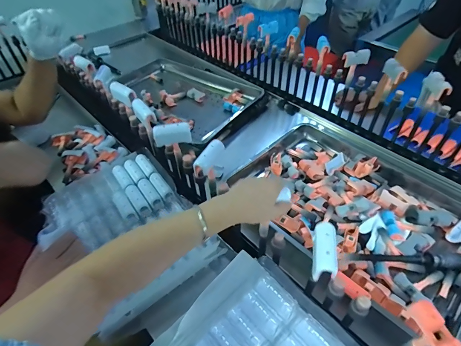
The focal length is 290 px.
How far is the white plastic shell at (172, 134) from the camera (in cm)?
60.7
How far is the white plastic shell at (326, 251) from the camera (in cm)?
41.2
